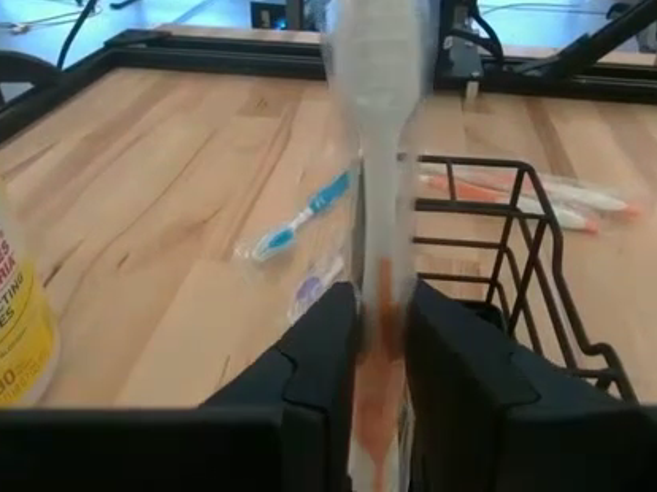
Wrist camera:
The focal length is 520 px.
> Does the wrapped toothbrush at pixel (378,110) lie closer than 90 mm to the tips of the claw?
Yes.
